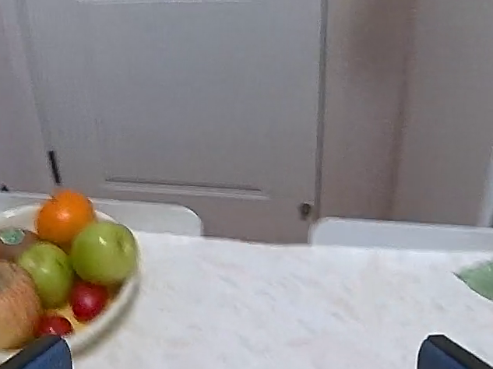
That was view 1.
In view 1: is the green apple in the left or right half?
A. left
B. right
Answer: A. left
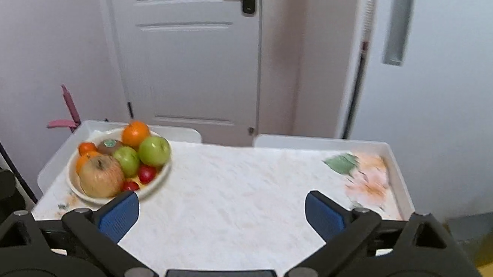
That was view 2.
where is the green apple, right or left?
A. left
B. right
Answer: A. left
